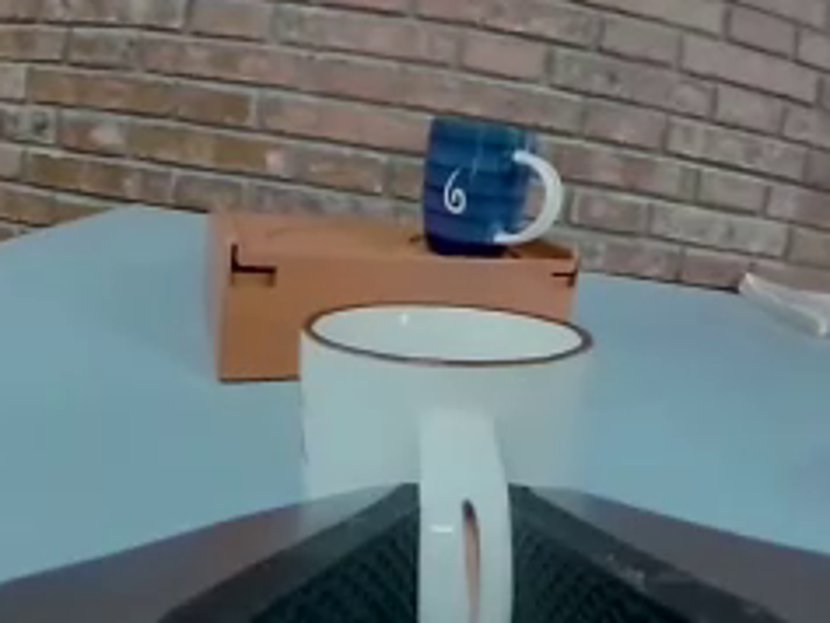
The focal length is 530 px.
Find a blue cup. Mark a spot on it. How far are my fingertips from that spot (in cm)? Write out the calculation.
Where the fingertips would meet: pixel (480, 482), depth ≈ 11.0 cm
Blue cup: pixel (481, 169), depth ≈ 33.3 cm
Ahead = object depth − fingertip depth = 33.3 − 11.0 = 22.3 cm
Right of the fingertips ≈ 1.6 cm
Down from the fingertips ≈ -9.8 cm
Total distance = √(ahead² + right² + down²) = √(22.3² + 1.6² + (-9.8)²) = 24.4 cm
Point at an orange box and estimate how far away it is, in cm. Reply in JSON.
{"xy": [271, 271], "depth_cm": 27.0}
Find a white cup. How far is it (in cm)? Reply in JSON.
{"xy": [450, 400], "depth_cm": 10.8}
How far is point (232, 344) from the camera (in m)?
0.27
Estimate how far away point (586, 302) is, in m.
0.56
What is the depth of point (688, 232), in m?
0.71
